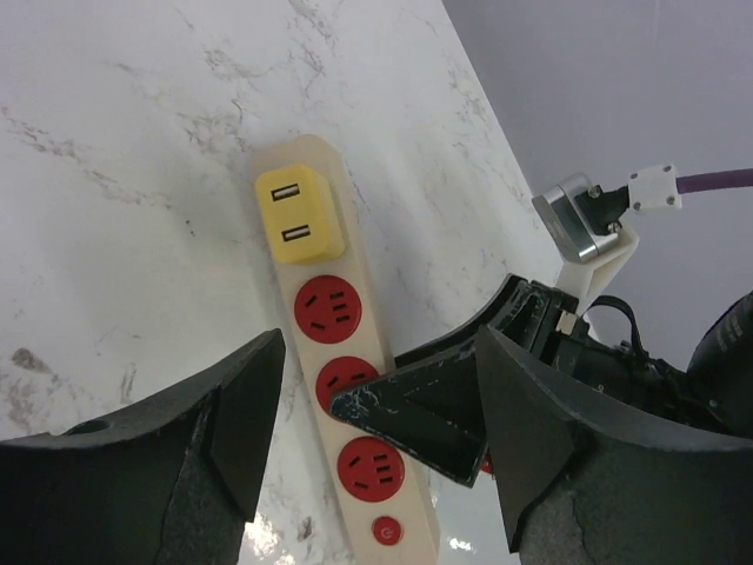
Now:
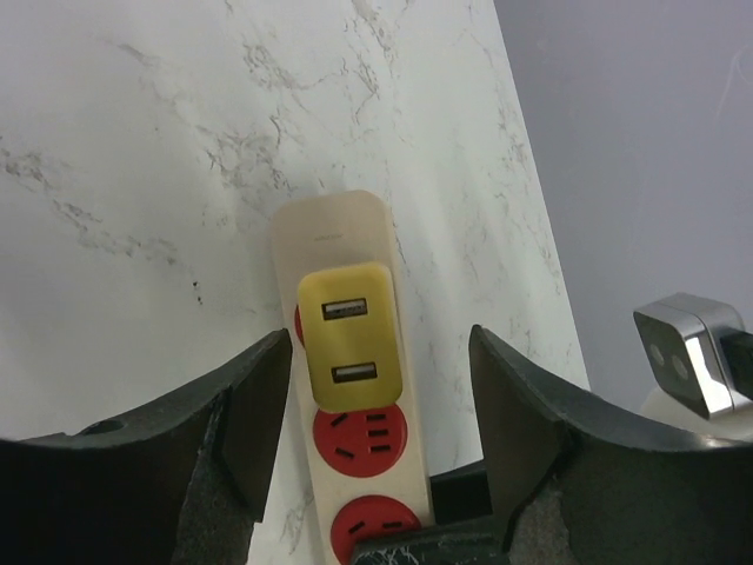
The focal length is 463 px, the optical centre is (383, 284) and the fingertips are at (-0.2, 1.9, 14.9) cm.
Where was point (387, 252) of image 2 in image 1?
[329, 174]
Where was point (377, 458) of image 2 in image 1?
[341, 327]
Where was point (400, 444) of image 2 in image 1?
[357, 316]
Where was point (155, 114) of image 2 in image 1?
[145, 108]
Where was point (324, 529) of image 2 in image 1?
[310, 387]
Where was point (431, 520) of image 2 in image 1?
[386, 370]
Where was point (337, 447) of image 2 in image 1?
[311, 322]
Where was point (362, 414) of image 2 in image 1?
[326, 294]
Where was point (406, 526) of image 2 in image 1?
[368, 377]
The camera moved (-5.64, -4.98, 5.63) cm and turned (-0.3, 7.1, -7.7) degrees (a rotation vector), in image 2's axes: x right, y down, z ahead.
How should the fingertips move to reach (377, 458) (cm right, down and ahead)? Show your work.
In image 1: (341, 327)
Lens distortion: small
Without the rotation = (341, 327) rotated by (0.3, -7.1, 7.7) degrees = (277, 315)
Disparity in y = 315 - 458 = -143 px
Pixels from centre = 315 - 284 = 31 px
Depth = (focal length · move down - pixels from centre · move ahead) / disparity = (463 · (-4.98) - 31 · 5.63) / (-143) = (-2305.74 - 174.53) / (-143) = -2480.27 / (-143) = 17.3 cm
Right of the camera = (x - centre x) · depth / focal length = (377 - 383) · 17.3 / 463 = -0.2 cm
Down from the camera = (y - centre y) · depth / focal length = (458 - 284) · 17.3 / 463 = 6.5 cm
Offset = (right, down, depth) - fingertips = (-0.2, 6.5, 17.3) - (-0.2, 1.9, 14.9) = (0.0, 4.6, 2.4) cm
Would the fingertips close on that exact spot? no
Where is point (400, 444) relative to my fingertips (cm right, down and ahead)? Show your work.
In image 1: (357, 316)
Lens distortion: small
Without the rotation = (357, 316) rotated by (0.3, -7.1, 7.7) degrees = (295, 306)
Disparity in y = 306 - 444 = -138 px
Pixels from centre = 306 - 284 = 22 px
Depth = (focal length · move down - pixels from centre · move ahead) / disparity = (463 · (-4.98) - 22 · 5.63) / (-138) = (-2305.74 - 123.86) / (-138) = -2429.6 / (-138) = 17.6 cm
Right of the camera = (x - centre x) · depth / focal length = (400 - 383) · 17.6 / 463 = 0.6 cm
Down from the camera = (y - centre y) · depth / focal length = (444 - 284) · 17.6 / 463 = 6.1 cm
Offset = (right, down, depth) - fingertips = (0.6, 6.1, 17.6) - (-0.2, 1.9, 14.9) = (0.8, 4.2, 2.7) cm
Would the fingertips close on that exact spot? no
